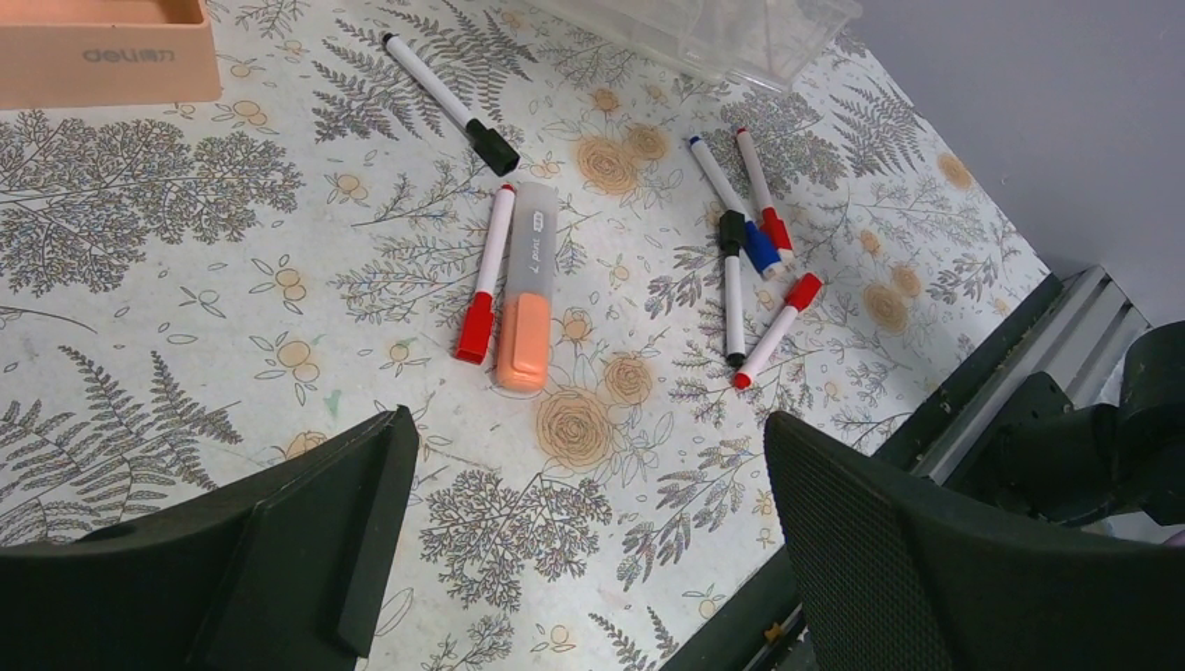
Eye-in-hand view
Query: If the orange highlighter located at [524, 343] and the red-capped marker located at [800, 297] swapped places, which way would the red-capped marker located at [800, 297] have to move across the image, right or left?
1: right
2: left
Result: 2
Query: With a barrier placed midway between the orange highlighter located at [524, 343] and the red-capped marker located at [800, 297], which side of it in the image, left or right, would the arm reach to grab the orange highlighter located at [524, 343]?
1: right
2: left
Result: 2
